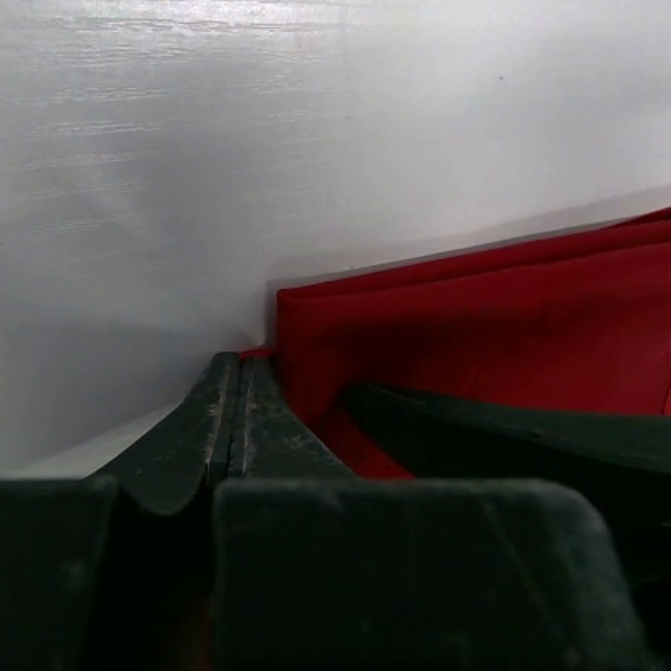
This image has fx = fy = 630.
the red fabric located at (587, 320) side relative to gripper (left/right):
right
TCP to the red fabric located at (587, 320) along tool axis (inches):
1.5
